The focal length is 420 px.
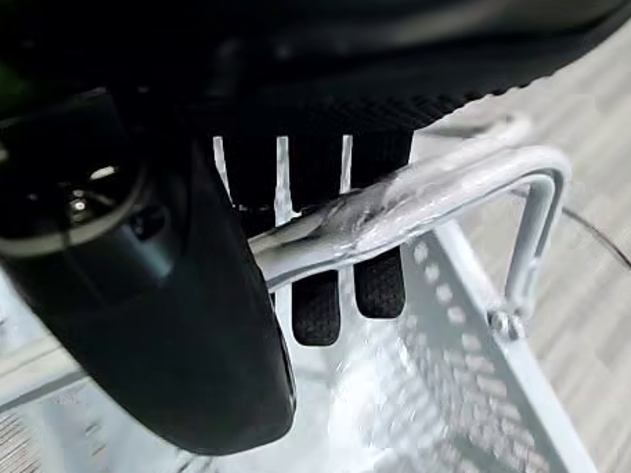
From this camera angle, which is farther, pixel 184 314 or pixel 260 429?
pixel 260 429

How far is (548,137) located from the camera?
0.975m

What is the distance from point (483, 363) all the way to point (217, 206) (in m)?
0.255

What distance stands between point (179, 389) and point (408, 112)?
0.208ft

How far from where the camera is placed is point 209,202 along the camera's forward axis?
6.5 cm

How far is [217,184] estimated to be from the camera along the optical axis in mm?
69

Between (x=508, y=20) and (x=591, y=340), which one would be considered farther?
(x=591, y=340)

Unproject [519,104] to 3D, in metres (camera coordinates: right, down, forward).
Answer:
(0.459, -0.297, 1.011)

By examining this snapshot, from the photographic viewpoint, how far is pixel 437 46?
0.057 meters

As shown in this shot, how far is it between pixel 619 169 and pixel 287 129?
1.117 metres

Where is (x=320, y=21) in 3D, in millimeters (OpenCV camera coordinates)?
(0, -25, 51)

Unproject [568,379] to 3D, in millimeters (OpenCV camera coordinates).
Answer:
(421, 241, 723)

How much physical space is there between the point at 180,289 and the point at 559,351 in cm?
83.3

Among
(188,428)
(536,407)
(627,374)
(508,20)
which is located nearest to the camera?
(508,20)

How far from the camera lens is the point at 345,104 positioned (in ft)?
0.219

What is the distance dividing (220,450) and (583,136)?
44.25 inches

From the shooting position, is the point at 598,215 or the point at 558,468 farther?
the point at 598,215

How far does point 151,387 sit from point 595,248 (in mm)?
970

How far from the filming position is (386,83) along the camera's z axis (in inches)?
2.44

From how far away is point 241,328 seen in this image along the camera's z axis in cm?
7.4

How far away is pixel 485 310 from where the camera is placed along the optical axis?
0.833ft

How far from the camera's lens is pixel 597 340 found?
76.4 cm

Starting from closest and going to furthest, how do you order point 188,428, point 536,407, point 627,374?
point 188,428 → point 536,407 → point 627,374
